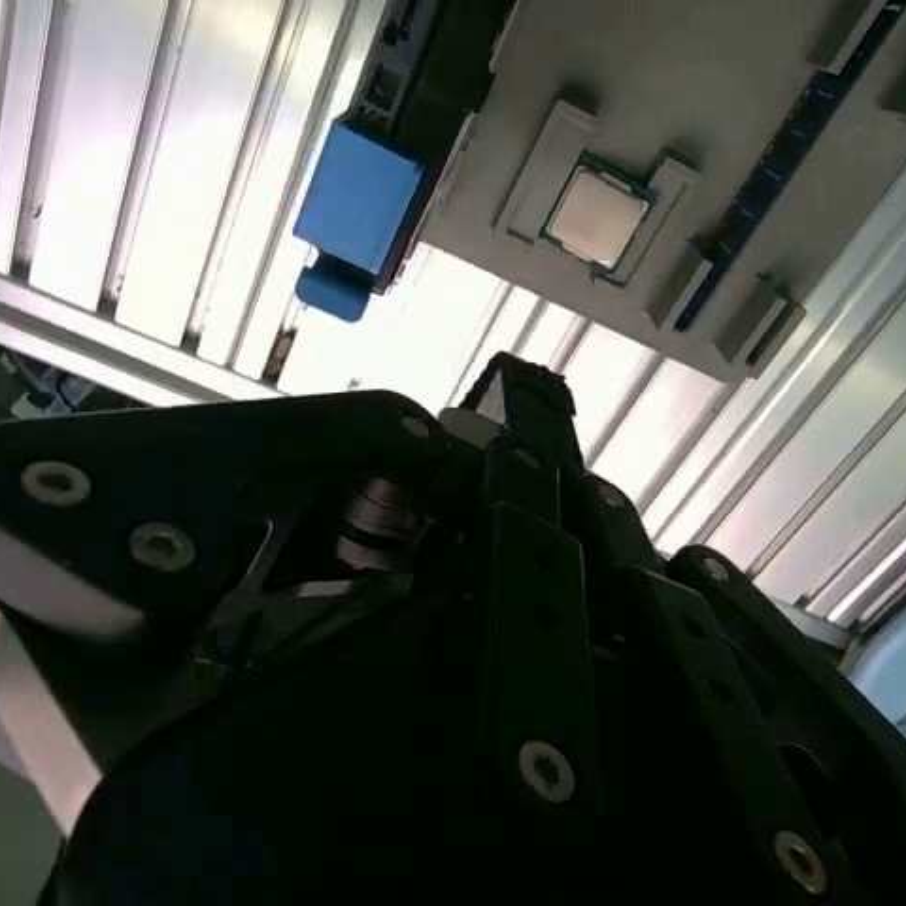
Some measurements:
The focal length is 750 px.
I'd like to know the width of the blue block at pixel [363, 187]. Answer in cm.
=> 2.1
